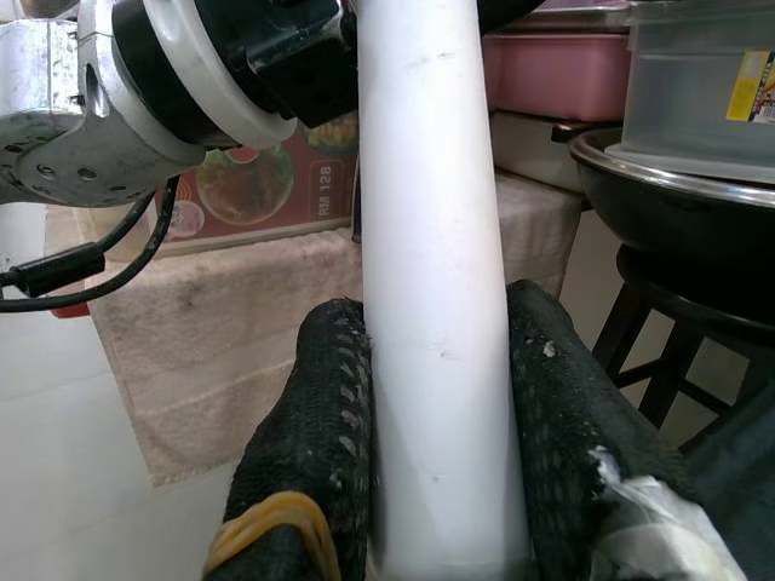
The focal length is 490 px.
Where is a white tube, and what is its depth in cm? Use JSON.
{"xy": [451, 505], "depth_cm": 6.9}
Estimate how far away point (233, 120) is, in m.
0.125
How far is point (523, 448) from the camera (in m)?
0.073
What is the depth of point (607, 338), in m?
0.616
